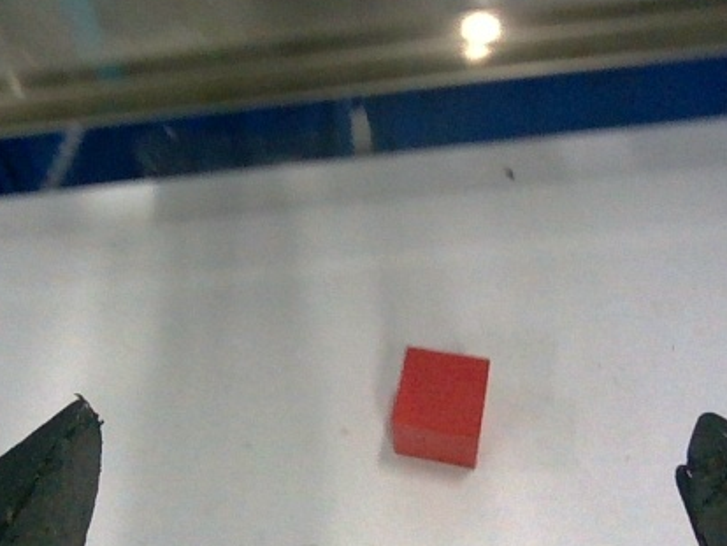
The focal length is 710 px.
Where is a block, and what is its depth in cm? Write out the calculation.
Position in the image: (439, 406)
Endpoints: (430, 461), (446, 353)
Size in pixels = √((446 − 430)² + (461 − 353)²) = 109 px
Actual size ≈ 4.6 cm
Depth = focal length × actual size / size in pixels = 710 × 4.6 / 109 = 30.0 cm
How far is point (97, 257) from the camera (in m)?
0.40
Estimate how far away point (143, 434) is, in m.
0.33
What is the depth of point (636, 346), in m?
0.32
